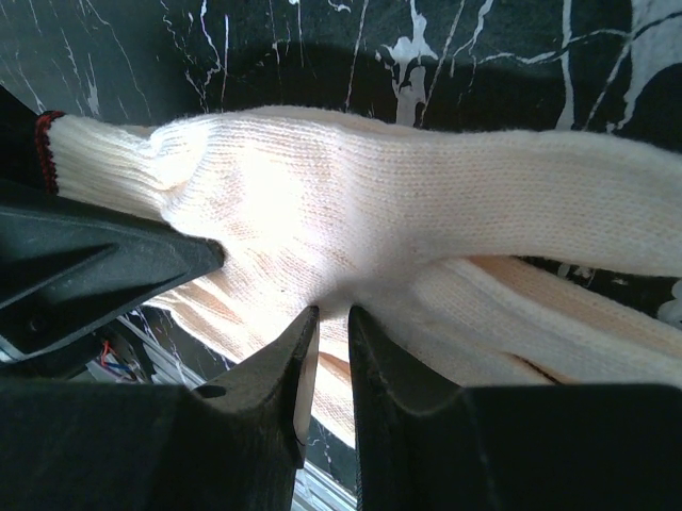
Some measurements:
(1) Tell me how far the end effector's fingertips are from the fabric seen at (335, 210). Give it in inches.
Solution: 1.9 inches.
